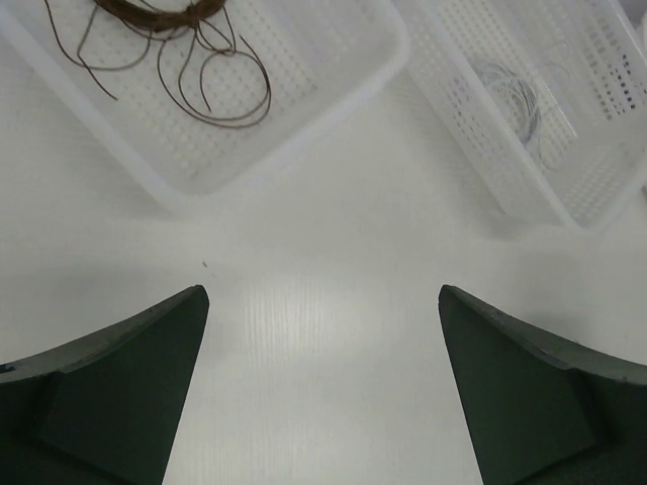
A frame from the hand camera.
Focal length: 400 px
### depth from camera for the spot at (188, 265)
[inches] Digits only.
14.5

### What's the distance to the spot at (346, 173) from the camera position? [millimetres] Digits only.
428

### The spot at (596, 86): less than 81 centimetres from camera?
yes

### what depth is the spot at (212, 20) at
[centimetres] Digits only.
39.2

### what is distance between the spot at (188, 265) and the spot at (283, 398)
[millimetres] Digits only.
157

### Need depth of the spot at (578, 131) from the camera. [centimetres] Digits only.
53.7

